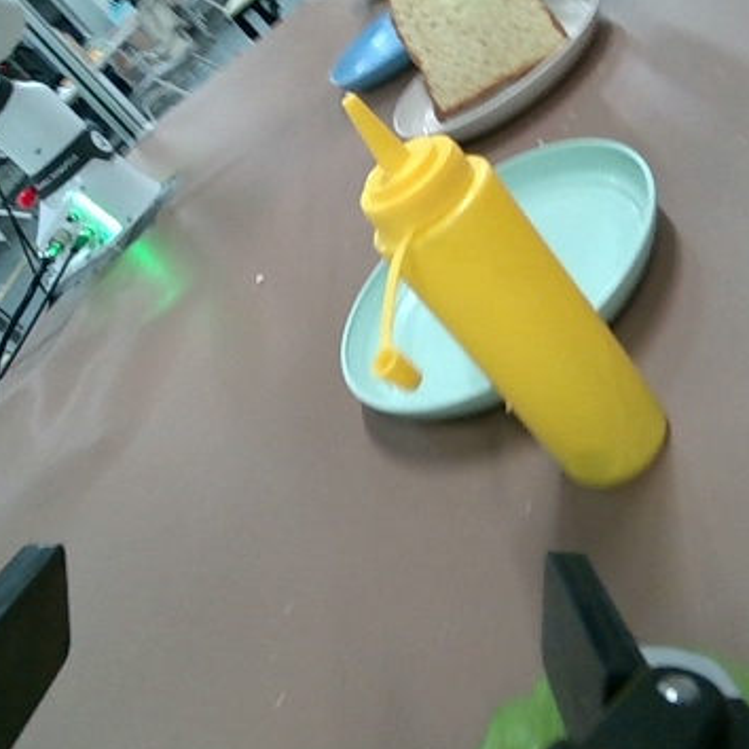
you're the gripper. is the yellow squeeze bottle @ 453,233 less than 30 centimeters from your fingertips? yes
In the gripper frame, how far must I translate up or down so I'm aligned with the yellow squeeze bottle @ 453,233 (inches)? 2.4 inches up
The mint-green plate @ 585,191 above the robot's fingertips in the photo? yes
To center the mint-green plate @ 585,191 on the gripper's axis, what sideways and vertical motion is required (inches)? 5.4 inches to the right / 2.7 inches up
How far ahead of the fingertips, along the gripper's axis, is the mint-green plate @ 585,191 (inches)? about 12.4 inches
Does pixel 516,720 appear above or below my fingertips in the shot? below
